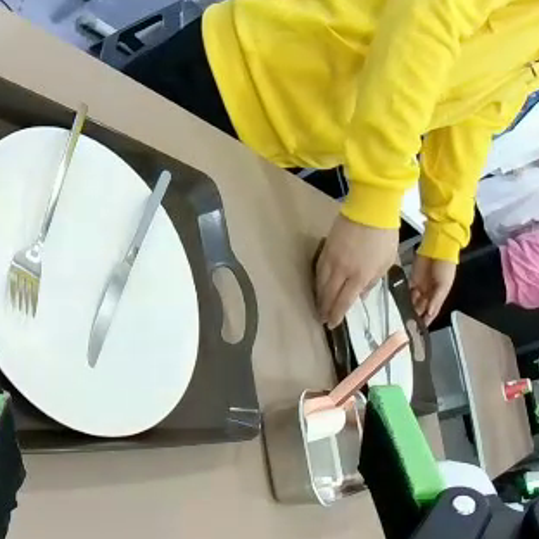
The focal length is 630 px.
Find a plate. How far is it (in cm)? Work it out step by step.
Position in the image: (139, 379)
Edge pixels: (9, 135), (146, 430)
Apparent size = √((146 - 9)² + (430 - 135)²) = 325 px
Actual size ≈ 25.3 cm
Distance = focal length · actual size / apparent size = 630 · 25.3 / 325 = 49.0 cm
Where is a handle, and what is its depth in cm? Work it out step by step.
Position in the image: (396, 342)
Edge pixels: (333, 400), (404, 334)
Apparent size = √((404 - 333)² + (400 - 334)²) = 97 px
Actual size ≈ 10.5 cm
Distance = focal length · actual size / apparent size = 630 · 10.5 / 97 = 68.2 cm
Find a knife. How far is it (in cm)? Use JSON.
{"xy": [107, 304], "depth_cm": 50.4}
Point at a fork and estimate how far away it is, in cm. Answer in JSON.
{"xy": [23, 275], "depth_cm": 45.1}
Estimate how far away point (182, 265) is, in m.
0.595
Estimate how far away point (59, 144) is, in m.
0.513
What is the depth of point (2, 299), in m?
0.425
